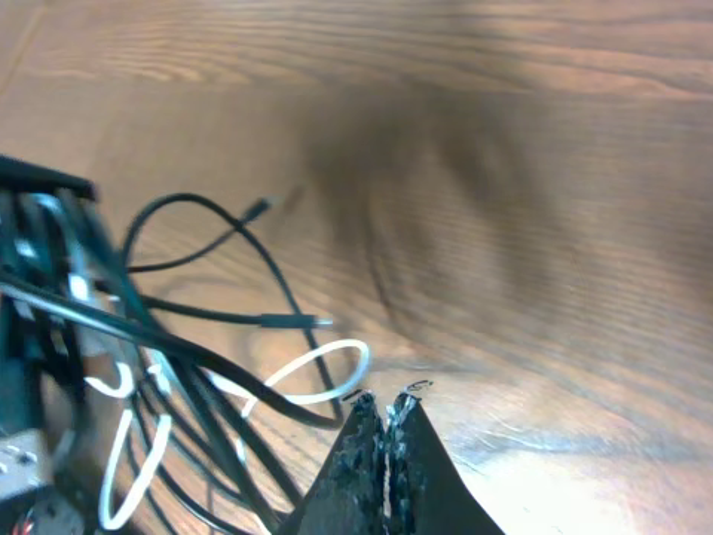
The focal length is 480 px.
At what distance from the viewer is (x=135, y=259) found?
1.555 ft

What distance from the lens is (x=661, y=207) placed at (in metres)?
0.249

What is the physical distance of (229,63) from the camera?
492 mm

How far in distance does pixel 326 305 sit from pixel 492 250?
0.122 metres

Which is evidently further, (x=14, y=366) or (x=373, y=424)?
(x=14, y=366)

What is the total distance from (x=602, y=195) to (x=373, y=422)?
23.6 centimetres

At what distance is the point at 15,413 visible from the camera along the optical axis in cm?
11.7

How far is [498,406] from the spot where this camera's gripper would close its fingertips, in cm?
18.9

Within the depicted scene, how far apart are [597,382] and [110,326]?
0.731 ft

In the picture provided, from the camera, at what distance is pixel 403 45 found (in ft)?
1.240

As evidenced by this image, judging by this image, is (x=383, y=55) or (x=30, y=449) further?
(x=383, y=55)

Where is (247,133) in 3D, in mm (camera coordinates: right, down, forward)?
(-99, -123, 443)

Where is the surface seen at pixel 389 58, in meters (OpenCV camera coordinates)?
(0.027, -0.166, 0.380)

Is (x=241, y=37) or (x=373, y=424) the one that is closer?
(x=373, y=424)

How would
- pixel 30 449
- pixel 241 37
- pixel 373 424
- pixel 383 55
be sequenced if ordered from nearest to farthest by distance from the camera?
pixel 373 424, pixel 30 449, pixel 383 55, pixel 241 37

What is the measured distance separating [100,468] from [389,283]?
11.85 inches

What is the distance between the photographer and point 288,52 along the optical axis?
44.8cm

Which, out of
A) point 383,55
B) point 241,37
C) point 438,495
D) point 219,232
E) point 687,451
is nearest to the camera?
point 438,495

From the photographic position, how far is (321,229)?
0.365 metres

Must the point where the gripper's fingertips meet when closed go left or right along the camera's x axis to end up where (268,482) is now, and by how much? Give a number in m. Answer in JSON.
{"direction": "left", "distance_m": 0.062}

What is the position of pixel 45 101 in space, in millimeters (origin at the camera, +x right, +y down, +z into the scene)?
(-442, -236, 696)

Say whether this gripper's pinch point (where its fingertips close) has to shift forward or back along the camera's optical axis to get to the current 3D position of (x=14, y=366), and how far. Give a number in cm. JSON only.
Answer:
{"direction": "forward", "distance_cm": 2.8}

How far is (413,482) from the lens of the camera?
0.217ft

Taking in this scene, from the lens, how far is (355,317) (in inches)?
12.87

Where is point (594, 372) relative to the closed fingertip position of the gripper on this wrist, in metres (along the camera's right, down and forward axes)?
(0.119, 0.020, 0.148)

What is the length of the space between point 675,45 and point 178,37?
1.650ft

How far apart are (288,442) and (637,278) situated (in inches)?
9.31
